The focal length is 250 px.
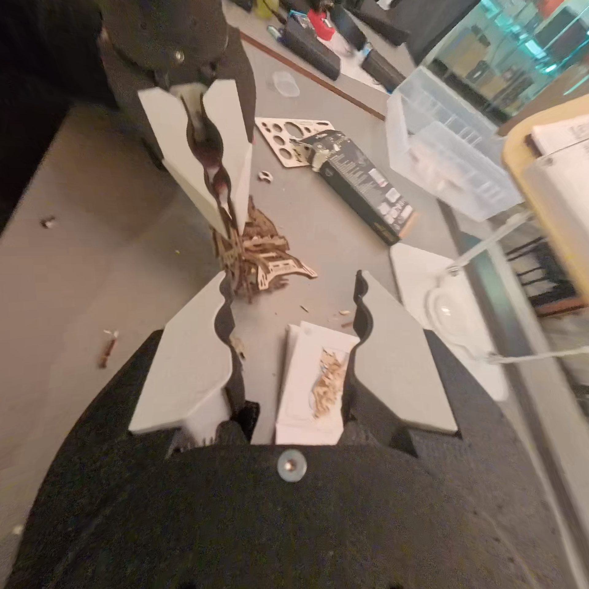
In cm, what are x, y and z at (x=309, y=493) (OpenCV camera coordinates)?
(0.3, 3.7, 4.5)

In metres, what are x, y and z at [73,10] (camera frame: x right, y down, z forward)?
(-0.166, -0.214, 0.186)

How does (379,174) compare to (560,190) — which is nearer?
(560,190)

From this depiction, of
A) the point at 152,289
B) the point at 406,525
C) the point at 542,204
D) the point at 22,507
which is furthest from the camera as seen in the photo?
the point at 542,204

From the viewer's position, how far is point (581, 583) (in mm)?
271

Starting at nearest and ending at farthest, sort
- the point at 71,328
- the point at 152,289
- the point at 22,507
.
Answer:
the point at 22,507
the point at 71,328
the point at 152,289

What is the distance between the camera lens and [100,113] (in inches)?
9.69

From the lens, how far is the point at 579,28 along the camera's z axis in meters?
3.274

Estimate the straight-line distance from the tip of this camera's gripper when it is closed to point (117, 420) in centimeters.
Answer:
11.2

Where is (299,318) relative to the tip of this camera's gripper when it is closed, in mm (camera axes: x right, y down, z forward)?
(4, 39, 102)

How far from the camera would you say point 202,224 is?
0.249 metres

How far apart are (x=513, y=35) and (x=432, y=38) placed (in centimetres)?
435.9

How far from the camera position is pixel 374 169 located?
1.299 ft

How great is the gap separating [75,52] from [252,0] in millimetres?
447

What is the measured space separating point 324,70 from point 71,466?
679 millimetres

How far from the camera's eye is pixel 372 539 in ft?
0.133

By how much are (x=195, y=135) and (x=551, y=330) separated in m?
2.928

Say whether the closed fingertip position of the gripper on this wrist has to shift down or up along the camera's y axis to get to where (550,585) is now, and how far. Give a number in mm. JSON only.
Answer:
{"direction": "down", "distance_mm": 61}

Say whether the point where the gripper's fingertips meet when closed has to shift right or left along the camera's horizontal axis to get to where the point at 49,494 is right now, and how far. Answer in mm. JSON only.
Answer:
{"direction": "left", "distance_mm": 48}

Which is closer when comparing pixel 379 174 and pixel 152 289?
pixel 152 289

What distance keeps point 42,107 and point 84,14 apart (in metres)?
0.086

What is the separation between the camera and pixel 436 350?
0.266ft

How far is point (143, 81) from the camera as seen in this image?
0.157 meters

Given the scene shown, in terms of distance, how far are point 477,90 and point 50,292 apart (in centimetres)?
599.4

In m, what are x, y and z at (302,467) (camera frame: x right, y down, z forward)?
(0.002, 0.036, 0.051)

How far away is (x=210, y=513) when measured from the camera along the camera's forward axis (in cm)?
4.3

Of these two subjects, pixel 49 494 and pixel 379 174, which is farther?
pixel 379 174
